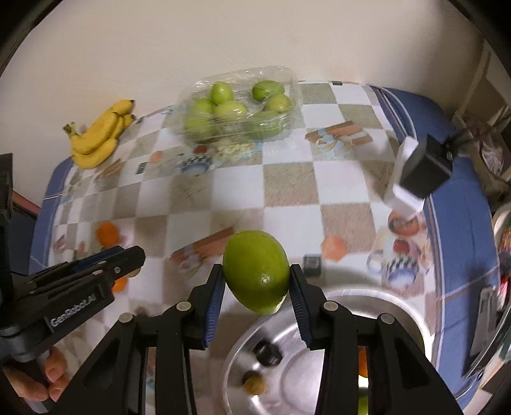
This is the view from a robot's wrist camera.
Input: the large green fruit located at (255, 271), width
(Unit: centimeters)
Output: 3.7 centimeters.
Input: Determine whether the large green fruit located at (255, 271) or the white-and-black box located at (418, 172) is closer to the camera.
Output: The large green fruit.
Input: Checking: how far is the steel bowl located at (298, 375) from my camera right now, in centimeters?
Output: 16.3 centimeters.
